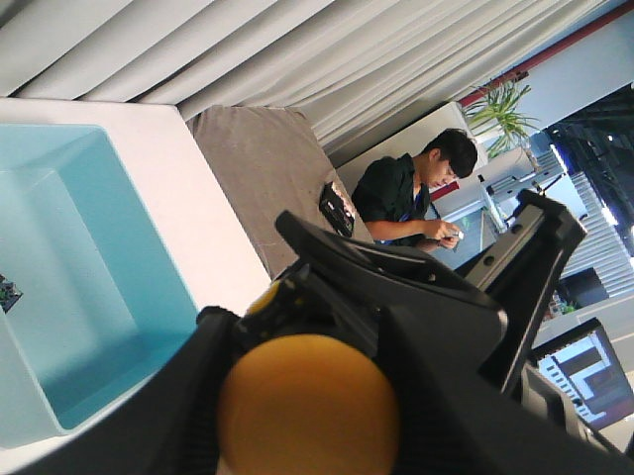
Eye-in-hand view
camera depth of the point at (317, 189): 149.6 cm.
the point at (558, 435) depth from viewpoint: 6.8 cm.
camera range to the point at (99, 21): 55.6 cm.
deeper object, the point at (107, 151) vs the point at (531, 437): The point at (107, 151).
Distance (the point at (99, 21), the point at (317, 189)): 98.3 cm.
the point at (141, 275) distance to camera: 66.5 cm.
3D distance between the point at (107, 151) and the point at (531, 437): 67.2 cm.
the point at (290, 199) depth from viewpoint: 129.3 cm.
